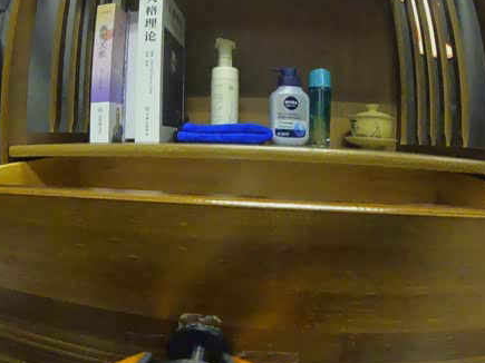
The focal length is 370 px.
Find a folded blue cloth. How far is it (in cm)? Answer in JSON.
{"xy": [223, 130], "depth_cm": 50.3}
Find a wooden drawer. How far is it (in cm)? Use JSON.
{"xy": [255, 277], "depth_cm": 13.1}
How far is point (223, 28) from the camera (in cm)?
62.0
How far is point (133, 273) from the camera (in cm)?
14.2
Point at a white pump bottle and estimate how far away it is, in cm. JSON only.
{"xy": [225, 84], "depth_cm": 54.1}
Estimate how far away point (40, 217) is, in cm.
14.3
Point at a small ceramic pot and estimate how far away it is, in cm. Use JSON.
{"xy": [371, 125], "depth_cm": 51.5}
